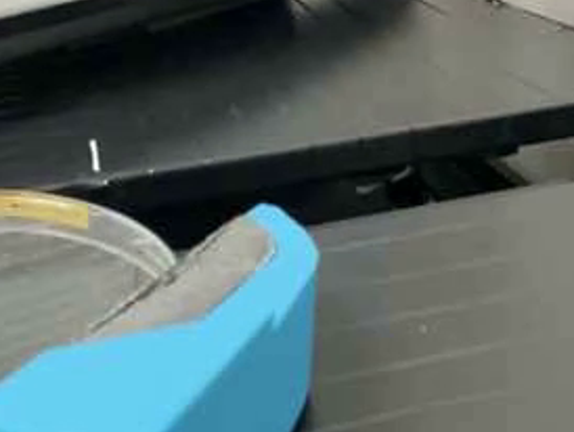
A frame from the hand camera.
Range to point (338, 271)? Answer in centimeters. Around 19 centimeters.
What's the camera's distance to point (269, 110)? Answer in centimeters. Roughly 33 centimeters.
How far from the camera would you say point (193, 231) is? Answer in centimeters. Close to 30 centimeters.
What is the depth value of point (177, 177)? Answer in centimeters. I'd estimate 29 centimeters.
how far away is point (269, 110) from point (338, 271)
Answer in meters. Around 0.15 meters.
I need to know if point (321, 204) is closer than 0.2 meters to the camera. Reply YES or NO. NO.
